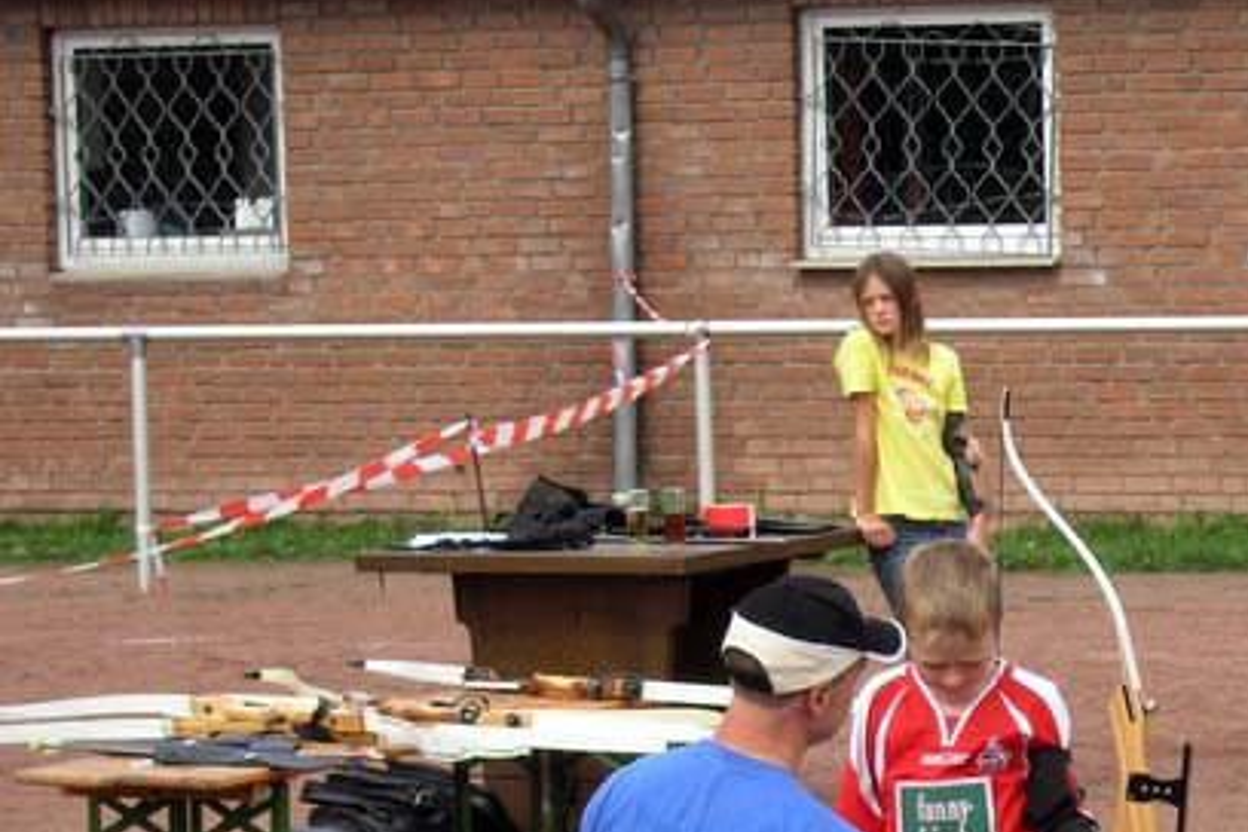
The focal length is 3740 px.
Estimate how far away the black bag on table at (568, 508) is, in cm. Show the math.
Opposite edges: (507, 516), (617, 516)
Actual span ≈ 35.3 cm
Apparent span = 617 − 507 = 110 px
Depth = focal length × actual span / apparent span = 3740 × 35.3 / 110 = 1200.2 cm
